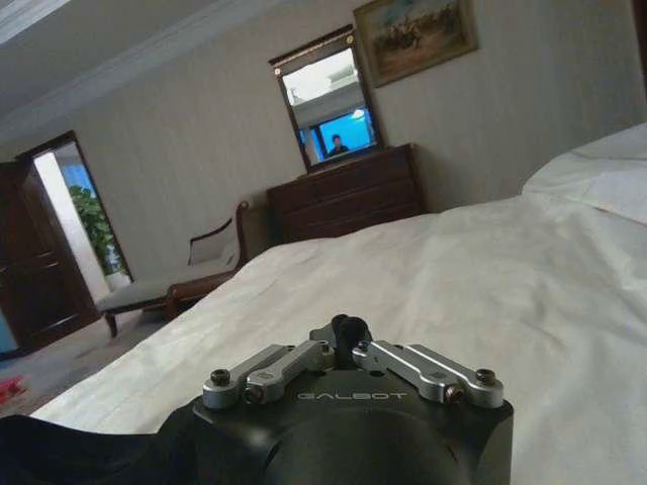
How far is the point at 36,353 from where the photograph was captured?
401.8 cm

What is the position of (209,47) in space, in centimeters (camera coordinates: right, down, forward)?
(-96.2, -175.0, 346.9)

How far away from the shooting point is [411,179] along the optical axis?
2779 mm

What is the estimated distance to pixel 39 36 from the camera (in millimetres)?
2957

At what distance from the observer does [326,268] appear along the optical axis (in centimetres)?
101.9

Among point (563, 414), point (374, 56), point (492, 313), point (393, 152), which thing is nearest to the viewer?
point (563, 414)

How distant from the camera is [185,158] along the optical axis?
12.497 feet

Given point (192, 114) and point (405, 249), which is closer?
point (405, 249)

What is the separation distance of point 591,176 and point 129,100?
13.296 ft

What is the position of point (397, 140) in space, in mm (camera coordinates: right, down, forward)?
(646, -859, 3232)

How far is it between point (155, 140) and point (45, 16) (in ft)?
4.238

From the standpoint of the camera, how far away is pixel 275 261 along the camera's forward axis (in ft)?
4.432

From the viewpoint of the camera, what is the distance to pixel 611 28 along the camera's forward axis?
8.707 feet

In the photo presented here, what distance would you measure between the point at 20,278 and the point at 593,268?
196.89 inches

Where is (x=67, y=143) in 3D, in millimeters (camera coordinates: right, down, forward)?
(-2683, -1090, 4184)

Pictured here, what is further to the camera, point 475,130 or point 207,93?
point 207,93

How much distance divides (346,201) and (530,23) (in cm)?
180.9

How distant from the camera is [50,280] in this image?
4.324 meters

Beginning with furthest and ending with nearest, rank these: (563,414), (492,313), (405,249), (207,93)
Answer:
(207,93)
(405,249)
(492,313)
(563,414)

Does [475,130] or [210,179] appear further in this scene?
[210,179]

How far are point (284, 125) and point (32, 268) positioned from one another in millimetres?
3151

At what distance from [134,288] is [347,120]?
7.741 feet

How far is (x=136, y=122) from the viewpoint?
3869 millimetres
